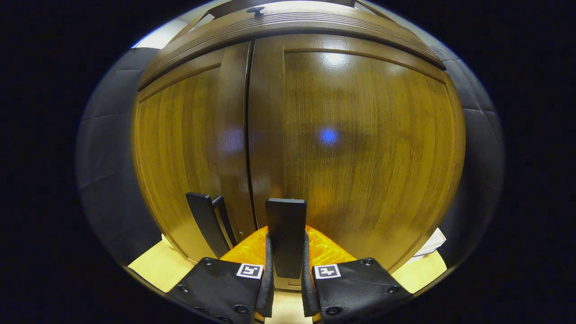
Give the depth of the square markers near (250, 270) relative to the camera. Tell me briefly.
The distance from the camera to the square markers near (250, 270) is 57 millimetres.
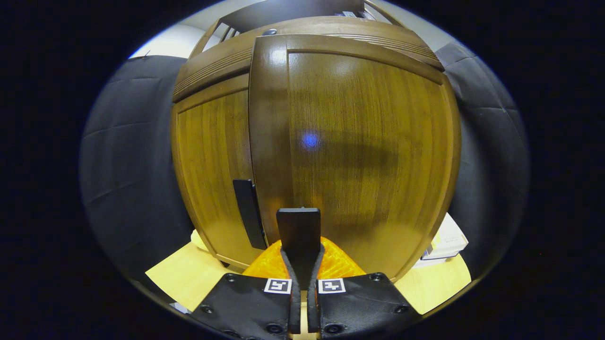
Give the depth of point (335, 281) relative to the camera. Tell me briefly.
The distance from the camera to point (335, 281) is 59 millimetres.
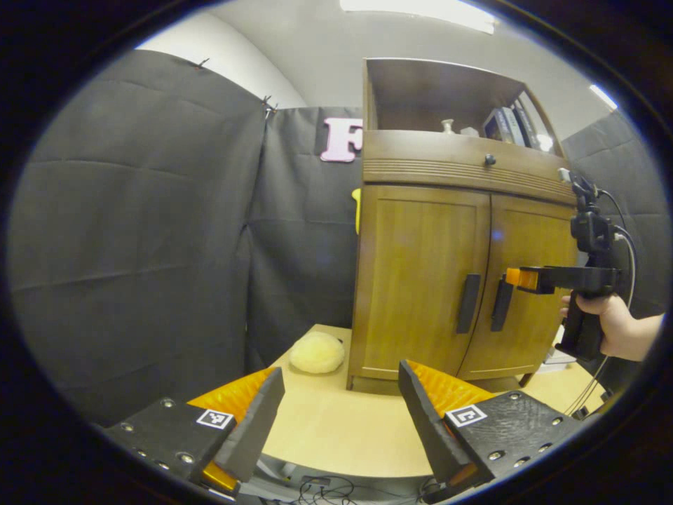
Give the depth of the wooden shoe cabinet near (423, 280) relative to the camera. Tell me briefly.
The distance from the camera to the wooden shoe cabinet near (423, 280) is 482 millimetres.
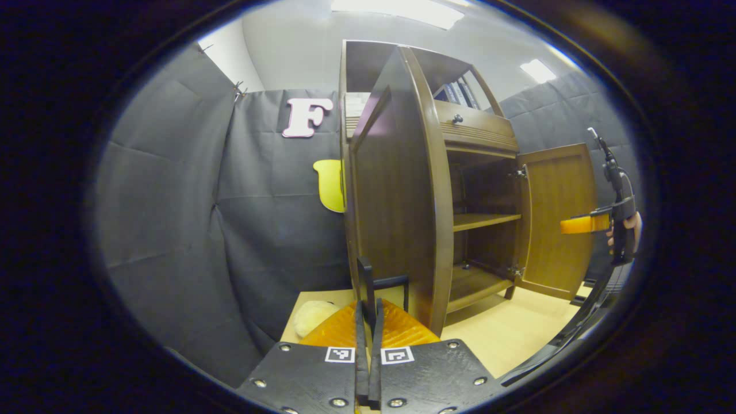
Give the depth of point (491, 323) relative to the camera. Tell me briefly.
The distance from the camera to point (491, 323) is 406 millimetres.
